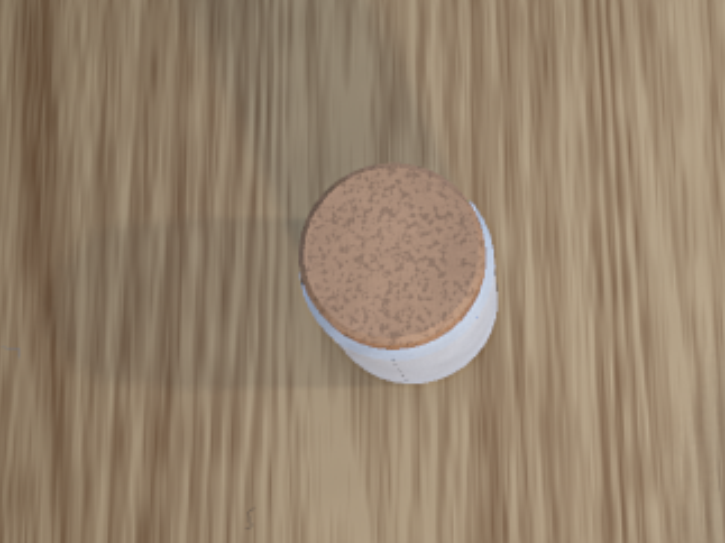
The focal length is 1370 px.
- distance camera to the jar at pixel 400,272 (millimetres): 421
- line length the jar at pixel 400,272 to point 366,131 (millimetres): 122
- d(point 398,254, point 416,178) (millimetres): 25
